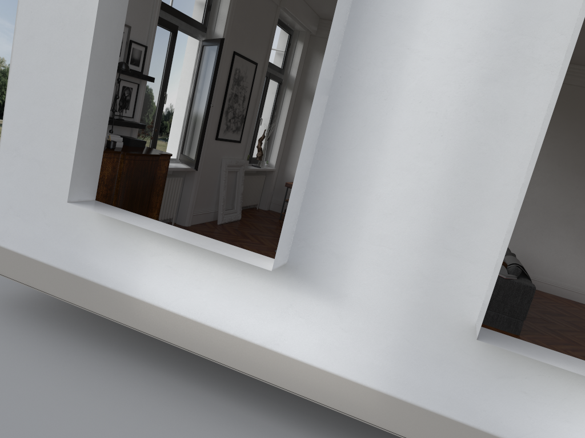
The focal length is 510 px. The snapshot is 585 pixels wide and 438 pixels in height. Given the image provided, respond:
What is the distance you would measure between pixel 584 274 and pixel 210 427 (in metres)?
8.02

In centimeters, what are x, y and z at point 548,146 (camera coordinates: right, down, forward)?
(457, -150, 905)

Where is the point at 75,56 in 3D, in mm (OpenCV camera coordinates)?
(-1657, -1324, 3862)

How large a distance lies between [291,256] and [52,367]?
206 cm

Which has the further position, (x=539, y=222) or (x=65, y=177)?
(x=539, y=222)

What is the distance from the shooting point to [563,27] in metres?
2.82

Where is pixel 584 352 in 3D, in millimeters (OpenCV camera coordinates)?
(3579, 1501, 6216)

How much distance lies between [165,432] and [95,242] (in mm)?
1554

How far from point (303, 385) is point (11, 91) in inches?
129

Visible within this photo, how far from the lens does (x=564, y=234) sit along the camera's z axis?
9.13 m

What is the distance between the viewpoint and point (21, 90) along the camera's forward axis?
406 cm

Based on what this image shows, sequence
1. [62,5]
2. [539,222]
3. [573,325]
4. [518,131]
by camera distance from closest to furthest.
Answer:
[518,131] < [62,5] < [573,325] < [539,222]

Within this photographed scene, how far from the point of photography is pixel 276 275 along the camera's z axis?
3537 millimetres

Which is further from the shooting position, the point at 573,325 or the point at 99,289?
the point at 573,325

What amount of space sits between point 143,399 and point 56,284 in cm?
124

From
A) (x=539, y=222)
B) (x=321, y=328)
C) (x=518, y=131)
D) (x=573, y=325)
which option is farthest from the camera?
(x=539, y=222)

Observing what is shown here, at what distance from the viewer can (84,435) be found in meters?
3.23

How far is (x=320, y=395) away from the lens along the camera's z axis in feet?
11.6

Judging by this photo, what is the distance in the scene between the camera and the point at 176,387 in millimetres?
4015

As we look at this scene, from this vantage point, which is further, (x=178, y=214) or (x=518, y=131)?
(x=178, y=214)

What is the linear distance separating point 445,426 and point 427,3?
2.65m

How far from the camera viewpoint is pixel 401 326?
130 inches

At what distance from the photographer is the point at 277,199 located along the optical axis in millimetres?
10796
